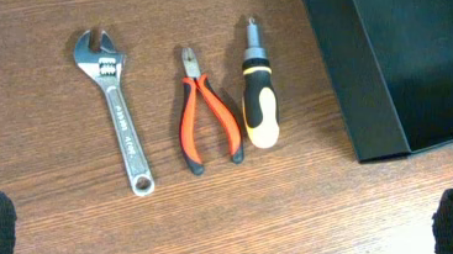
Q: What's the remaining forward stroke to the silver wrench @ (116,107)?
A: 0.222 m.
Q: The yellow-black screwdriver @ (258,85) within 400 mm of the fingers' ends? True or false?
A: True.
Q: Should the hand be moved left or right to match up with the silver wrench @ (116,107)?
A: Left.
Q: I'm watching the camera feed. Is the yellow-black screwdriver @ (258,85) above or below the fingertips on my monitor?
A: Above.
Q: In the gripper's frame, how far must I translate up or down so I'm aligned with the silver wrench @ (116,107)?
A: Down 0.104 m.
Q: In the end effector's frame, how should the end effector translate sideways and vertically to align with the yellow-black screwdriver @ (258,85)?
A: Right 0.021 m, down 0.087 m.
